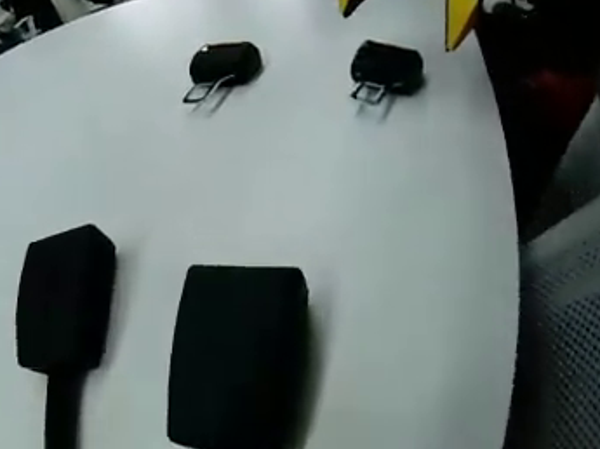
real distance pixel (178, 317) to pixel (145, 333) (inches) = 1.6
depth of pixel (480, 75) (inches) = 11.7
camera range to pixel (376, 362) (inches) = 5.9
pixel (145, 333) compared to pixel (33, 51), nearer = pixel (145, 333)
